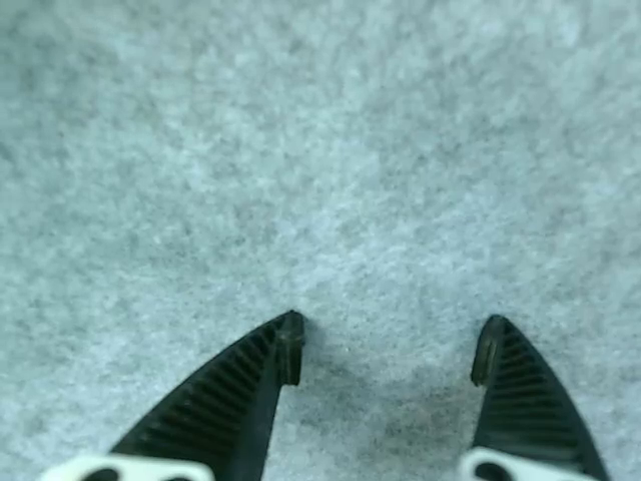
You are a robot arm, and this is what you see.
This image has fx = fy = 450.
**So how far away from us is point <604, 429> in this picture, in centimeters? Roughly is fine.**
13

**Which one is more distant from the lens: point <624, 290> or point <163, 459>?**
point <624, 290>

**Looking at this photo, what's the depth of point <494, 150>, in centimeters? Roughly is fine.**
10

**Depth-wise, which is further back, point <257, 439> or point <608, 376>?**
point <608, 376>

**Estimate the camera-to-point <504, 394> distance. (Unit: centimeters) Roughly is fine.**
9

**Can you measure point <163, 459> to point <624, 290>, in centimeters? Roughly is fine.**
11

